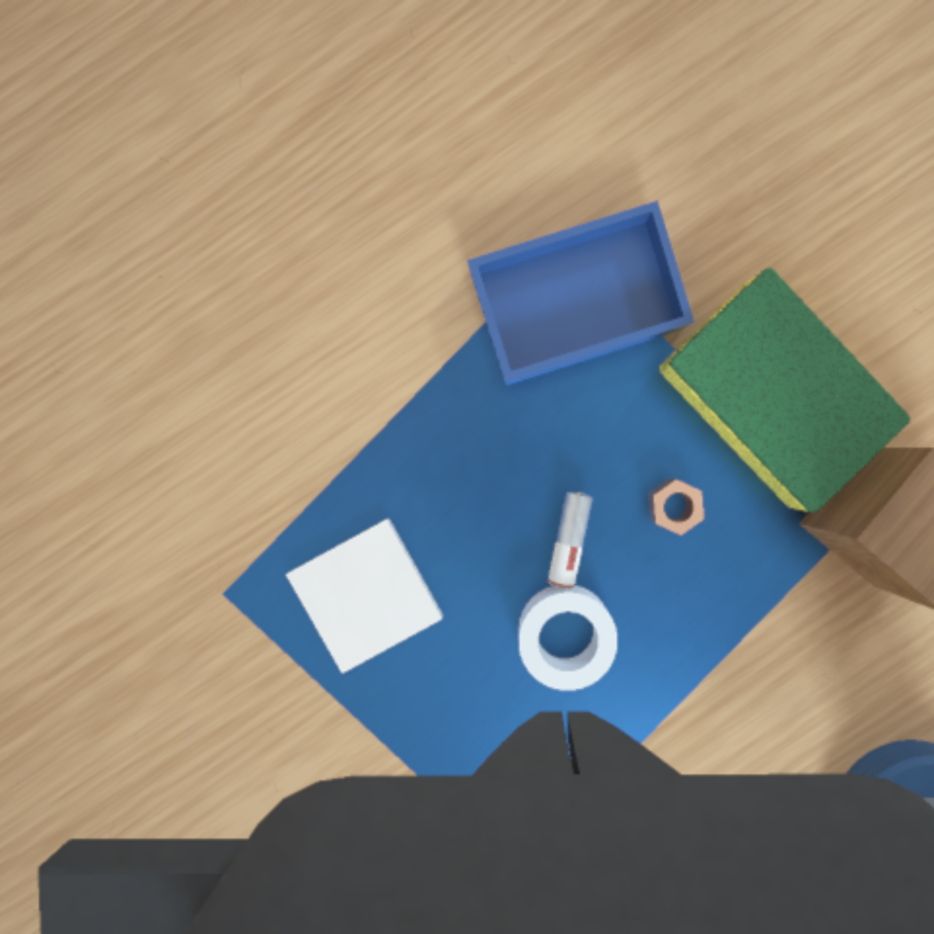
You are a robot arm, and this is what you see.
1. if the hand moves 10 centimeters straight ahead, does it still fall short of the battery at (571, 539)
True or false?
True.
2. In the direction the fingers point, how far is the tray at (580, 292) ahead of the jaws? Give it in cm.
Around 20.2 centimeters forward.
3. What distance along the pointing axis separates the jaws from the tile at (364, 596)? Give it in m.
The tile at (364, 596) is 0.194 meters ahead.
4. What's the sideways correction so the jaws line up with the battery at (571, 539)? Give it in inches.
Should be 0.7 inches right.
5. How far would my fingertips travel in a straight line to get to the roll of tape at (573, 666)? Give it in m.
About 0.199 meters.
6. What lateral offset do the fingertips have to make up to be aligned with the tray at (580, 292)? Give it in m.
Around 0.024 meters right.
